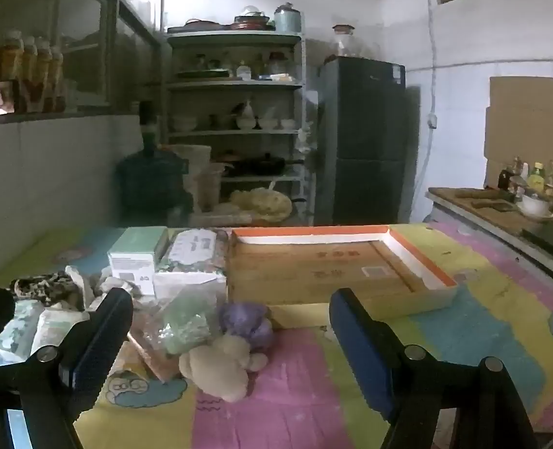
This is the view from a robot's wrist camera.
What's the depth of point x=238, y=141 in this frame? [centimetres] Around 223.3 cm
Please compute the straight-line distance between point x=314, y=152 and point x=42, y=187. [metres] Around 2.061 m
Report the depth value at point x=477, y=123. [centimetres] Around 144.7 cm
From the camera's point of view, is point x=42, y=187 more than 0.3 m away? Yes
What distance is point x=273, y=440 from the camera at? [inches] Around 7.3 in
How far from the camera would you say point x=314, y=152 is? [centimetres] Around 233.7 cm
